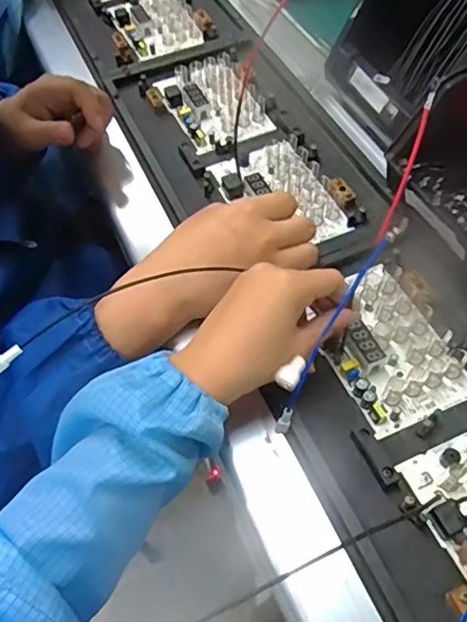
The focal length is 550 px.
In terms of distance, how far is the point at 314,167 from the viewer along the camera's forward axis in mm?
536

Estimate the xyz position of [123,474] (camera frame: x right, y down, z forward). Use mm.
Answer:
(-66, 98, 322)

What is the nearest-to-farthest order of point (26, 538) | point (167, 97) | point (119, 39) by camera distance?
point (26, 538)
point (167, 97)
point (119, 39)

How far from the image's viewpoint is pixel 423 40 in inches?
22.77

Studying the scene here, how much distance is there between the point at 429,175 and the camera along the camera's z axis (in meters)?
0.463

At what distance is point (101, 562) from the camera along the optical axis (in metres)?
0.340

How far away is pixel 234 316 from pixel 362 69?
1.097 feet

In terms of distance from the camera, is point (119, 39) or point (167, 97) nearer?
point (167, 97)

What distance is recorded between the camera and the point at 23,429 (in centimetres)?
40.2

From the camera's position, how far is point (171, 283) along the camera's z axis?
1.357ft

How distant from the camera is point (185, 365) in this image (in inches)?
13.82

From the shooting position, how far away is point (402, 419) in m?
0.399

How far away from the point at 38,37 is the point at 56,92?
25.0cm

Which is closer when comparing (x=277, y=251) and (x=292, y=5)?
(x=277, y=251)

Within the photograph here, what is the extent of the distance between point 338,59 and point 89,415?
44.1 centimetres

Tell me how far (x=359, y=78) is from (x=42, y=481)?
1.518 feet

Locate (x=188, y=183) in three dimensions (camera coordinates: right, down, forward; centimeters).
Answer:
(-4.4, -12.6, 54.8)

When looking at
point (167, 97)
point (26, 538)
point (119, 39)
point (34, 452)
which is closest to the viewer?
point (26, 538)

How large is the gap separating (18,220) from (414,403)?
0.481 m

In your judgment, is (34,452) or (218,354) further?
(34,452)

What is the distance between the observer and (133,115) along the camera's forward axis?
24.21 inches

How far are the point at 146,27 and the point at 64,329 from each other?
47.3 centimetres

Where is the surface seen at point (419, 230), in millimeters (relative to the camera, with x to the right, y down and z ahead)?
(165, -71, 496)
